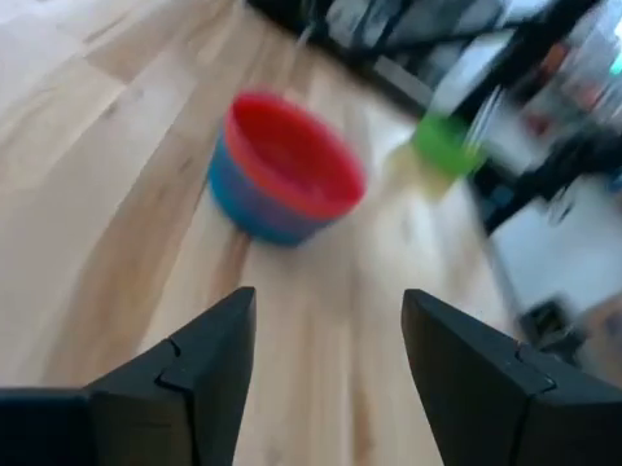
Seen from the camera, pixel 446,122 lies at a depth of 706 millimetres.
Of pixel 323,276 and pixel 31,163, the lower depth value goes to pixel 31,163.
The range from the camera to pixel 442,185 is 617 millimetres.
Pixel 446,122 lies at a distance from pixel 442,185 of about 150 millimetres.
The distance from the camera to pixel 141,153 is 300 millimetres.
